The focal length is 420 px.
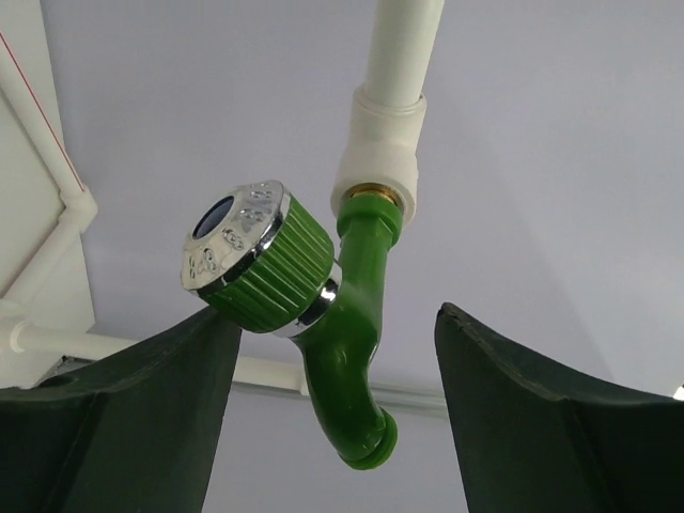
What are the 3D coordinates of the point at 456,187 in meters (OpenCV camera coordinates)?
(0.143, -0.087, 0.529)

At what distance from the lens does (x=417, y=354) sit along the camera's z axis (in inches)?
25.76

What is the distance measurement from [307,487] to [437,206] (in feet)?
1.30

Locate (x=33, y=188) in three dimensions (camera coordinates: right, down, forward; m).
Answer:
(-0.369, -0.080, 0.493)

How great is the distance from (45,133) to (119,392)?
0.54 meters

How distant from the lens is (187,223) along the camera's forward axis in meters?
0.58

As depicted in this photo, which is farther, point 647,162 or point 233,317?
point 647,162

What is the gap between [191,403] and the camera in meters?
0.10

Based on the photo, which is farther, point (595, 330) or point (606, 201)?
point (595, 330)

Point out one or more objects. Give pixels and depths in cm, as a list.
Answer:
- green faucet (347,321): 12.6 cm
- brass-ringed tee socket (379,150): 17.4 cm

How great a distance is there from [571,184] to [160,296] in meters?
0.60

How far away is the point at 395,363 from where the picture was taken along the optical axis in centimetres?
66.6

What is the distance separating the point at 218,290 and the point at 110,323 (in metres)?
0.67

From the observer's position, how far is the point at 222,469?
53.6 centimetres

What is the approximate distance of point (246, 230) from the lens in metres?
0.10

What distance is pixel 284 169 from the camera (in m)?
0.53

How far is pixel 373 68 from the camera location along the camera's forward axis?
0.523 ft

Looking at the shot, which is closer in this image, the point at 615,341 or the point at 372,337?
the point at 372,337
